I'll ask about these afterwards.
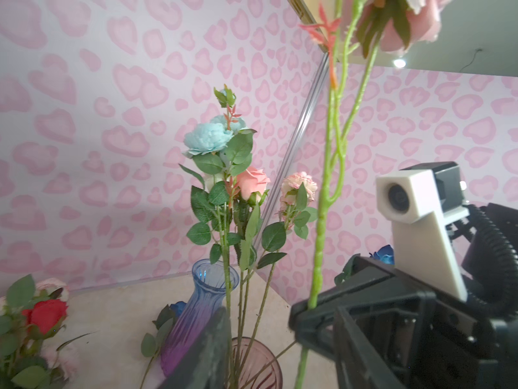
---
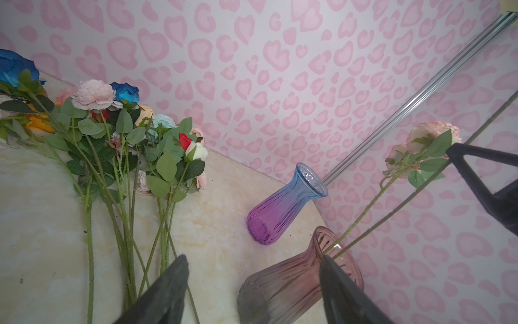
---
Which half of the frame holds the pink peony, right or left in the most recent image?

left

